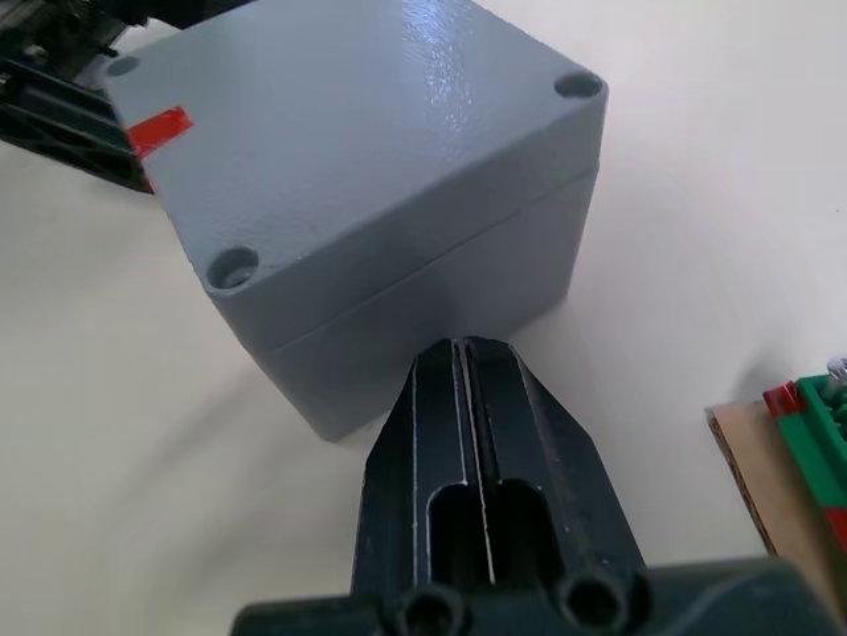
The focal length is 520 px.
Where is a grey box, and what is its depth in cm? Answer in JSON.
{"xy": [375, 188], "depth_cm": 7.1}
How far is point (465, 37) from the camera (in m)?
0.09
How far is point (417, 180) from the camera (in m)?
0.07
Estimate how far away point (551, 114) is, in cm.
7.5
